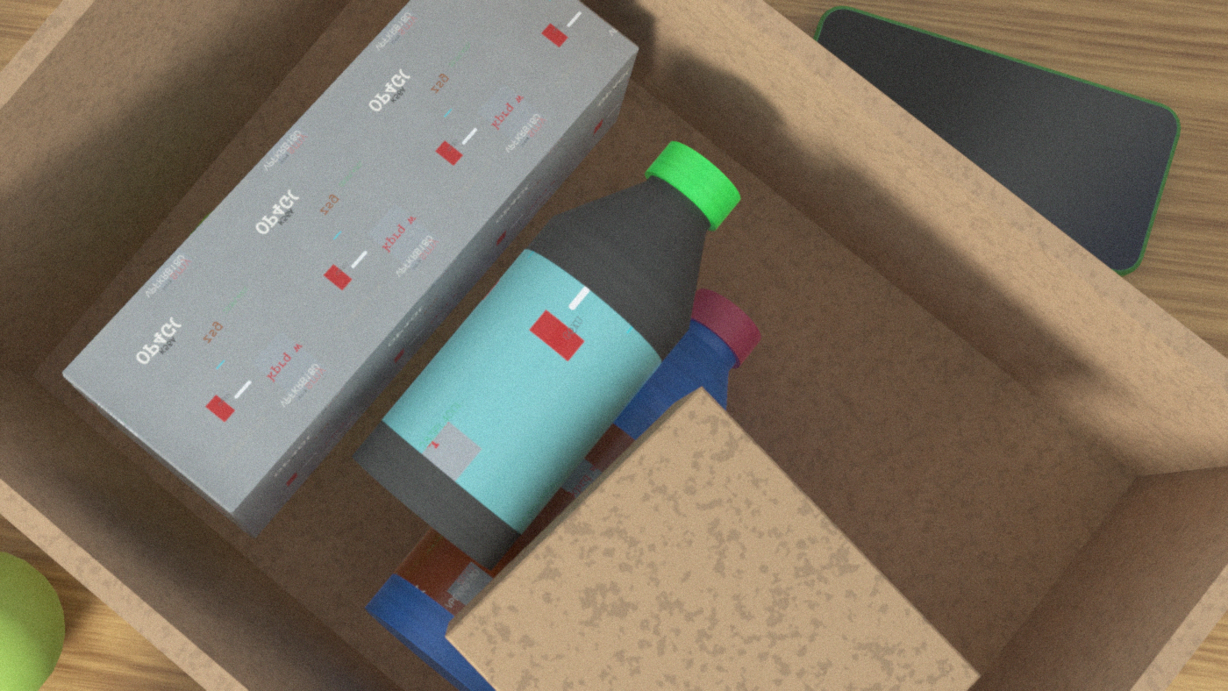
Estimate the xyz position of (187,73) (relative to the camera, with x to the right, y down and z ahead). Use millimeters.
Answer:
(-153, -97, 577)

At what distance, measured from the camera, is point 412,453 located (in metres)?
0.492

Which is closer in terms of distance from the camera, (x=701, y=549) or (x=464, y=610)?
(x=701, y=549)

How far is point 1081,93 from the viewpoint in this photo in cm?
64.3

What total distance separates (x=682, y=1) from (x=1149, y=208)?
0.233 m

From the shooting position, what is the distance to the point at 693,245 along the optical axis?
51.7 centimetres

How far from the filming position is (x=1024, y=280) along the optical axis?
51.3 cm

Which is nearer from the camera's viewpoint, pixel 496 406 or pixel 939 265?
pixel 496 406

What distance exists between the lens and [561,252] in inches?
19.84

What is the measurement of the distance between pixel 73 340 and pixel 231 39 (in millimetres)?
146

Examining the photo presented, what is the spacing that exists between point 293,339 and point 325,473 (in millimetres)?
145

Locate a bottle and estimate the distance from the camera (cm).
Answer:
(550, 357), 49.5 cm

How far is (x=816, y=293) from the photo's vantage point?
641mm

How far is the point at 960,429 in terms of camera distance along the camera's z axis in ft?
2.079

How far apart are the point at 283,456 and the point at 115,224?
0.166 metres

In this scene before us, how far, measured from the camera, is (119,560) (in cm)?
48.8

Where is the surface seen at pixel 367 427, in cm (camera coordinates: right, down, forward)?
(-9.8, 3.2, 63.9)

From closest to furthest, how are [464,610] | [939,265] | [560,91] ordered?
[464,610]
[560,91]
[939,265]
